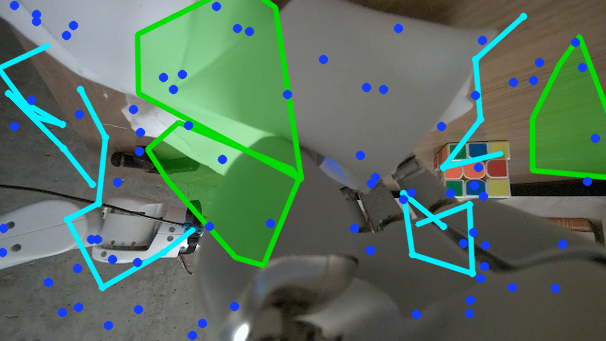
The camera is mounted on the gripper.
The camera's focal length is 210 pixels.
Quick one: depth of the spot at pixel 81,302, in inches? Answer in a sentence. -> In camera coordinates, the spot at pixel 81,302 has a depth of 22.5 in.
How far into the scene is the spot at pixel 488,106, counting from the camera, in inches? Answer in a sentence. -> The depth of the spot at pixel 488,106 is 5.5 in.
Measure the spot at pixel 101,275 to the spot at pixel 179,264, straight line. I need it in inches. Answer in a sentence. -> From the spot at pixel 101,275 to the spot at pixel 179,264 it is 7.7 in.
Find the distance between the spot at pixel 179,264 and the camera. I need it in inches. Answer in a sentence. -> From the viewpoint of this photo, the spot at pixel 179,264 is 28.6 in away.
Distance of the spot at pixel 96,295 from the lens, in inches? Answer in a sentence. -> In camera coordinates, the spot at pixel 96,295 has a depth of 23.2 in.
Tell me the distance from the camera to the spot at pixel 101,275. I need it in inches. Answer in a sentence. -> Judging by eye, the spot at pixel 101,275 is 23.6 in from the camera.
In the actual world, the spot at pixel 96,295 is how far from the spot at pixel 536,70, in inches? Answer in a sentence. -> From the spot at pixel 96,295 to the spot at pixel 536,70 it is 36.2 in.
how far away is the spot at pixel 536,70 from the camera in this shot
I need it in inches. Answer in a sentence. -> Relative to the camera, the spot at pixel 536,70 sits at a depth of 4.1 in.
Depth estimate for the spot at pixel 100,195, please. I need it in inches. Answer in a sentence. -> From the lens, the spot at pixel 100,195 is about 24.2 in away.
